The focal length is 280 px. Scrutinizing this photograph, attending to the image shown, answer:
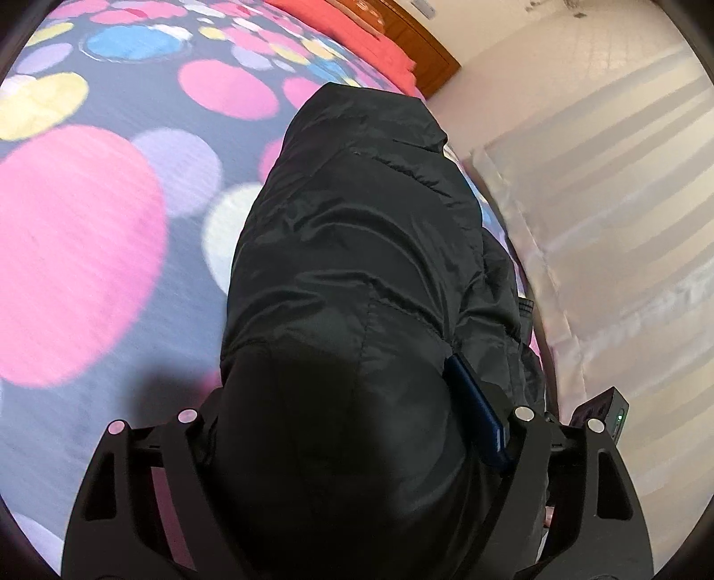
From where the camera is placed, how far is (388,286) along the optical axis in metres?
0.10

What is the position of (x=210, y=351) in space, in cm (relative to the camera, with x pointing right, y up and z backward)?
(-8.0, -3.3, -13.0)

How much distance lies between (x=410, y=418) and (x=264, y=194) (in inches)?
5.39

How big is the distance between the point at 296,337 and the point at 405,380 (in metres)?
0.04

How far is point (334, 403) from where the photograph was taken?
3.07 inches

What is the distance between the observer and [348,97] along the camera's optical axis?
162 millimetres

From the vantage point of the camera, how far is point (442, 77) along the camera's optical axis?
127.8 cm

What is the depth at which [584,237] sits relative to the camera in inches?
22.23

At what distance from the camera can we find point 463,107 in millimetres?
1133

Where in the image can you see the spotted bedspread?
[80,250]

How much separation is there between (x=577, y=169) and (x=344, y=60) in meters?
0.80

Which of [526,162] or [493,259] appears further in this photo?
[526,162]

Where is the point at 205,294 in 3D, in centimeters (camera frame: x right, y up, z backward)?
(-8.8, -0.3, -14.0)

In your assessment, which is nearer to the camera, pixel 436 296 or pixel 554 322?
pixel 436 296

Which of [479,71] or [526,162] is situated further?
[479,71]

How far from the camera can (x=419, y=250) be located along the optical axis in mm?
120

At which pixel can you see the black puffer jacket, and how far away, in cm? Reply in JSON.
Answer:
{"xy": [357, 276], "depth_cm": 10.5}

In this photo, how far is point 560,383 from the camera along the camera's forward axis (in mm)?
481

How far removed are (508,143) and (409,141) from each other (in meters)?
0.93
